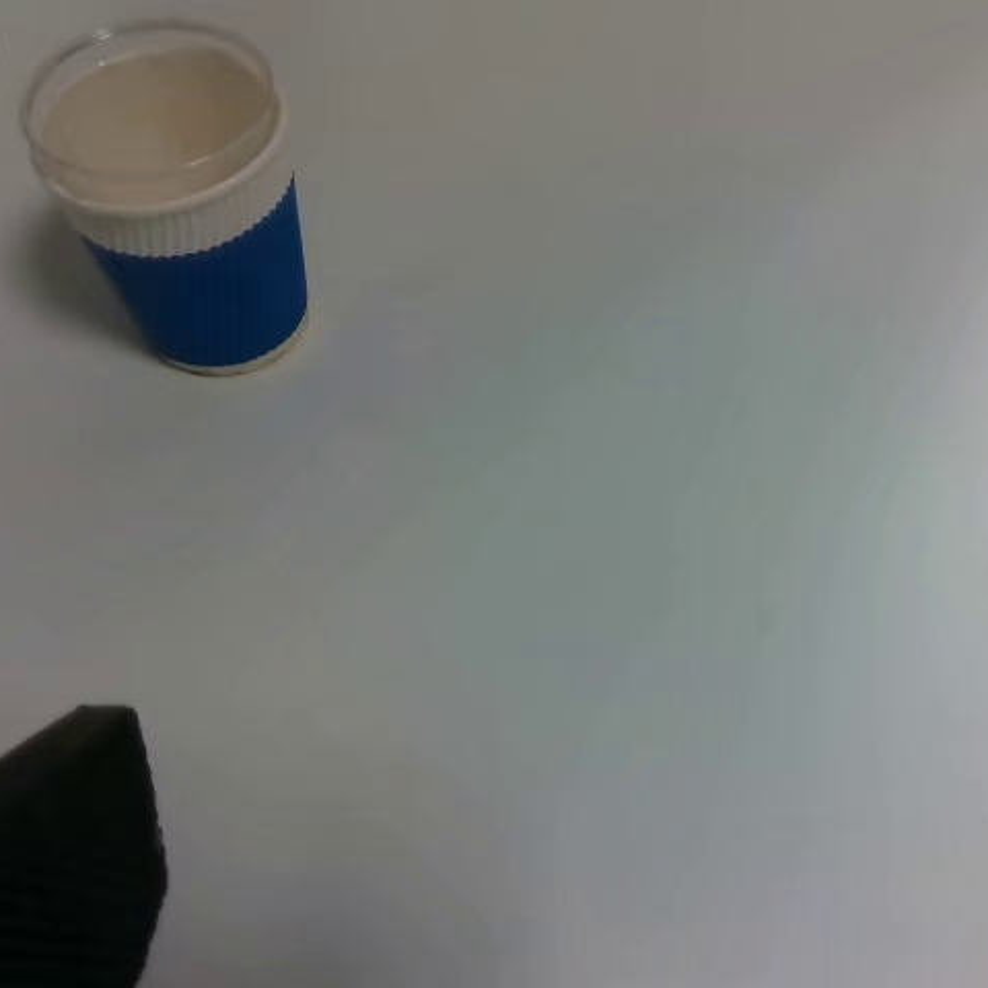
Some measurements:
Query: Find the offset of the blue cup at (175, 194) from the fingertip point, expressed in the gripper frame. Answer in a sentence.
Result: I'd say 5.5 in to the left, 0.7 in up and 10.6 in forward.
